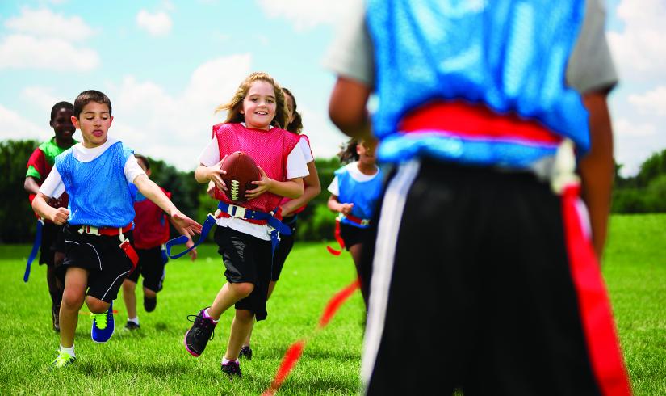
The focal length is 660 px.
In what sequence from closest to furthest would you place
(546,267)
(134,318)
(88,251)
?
1. (546,267)
2. (88,251)
3. (134,318)

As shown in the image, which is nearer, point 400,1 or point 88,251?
point 400,1

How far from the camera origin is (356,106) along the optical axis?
196cm

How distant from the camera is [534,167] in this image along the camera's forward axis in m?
1.73

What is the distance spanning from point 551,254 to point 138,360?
16.3 feet

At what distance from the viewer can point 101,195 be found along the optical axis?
559 centimetres

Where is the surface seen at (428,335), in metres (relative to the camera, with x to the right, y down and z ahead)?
(0.24, 0.35, 1.69)

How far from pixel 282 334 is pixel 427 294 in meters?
6.19

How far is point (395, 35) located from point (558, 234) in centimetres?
69

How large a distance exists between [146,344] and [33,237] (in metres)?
39.4

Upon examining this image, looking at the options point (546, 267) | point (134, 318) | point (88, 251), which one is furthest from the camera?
point (134, 318)

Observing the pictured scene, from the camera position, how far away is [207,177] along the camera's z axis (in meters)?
5.06

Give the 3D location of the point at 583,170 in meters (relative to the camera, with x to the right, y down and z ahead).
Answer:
(0.72, -0.08, 1.89)

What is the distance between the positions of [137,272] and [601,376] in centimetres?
775

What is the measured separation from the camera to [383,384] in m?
1.71

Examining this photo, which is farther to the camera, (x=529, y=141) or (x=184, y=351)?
(x=184, y=351)

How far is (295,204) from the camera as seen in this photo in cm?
595

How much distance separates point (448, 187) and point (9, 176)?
1720 inches

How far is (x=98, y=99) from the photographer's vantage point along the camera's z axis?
18.6 feet

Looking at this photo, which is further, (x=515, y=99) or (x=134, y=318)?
(x=134, y=318)

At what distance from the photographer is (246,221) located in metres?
5.08

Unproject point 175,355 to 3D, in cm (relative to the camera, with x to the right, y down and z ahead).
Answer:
(-146, 145, 611)

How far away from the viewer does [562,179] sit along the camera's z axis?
1.70 metres
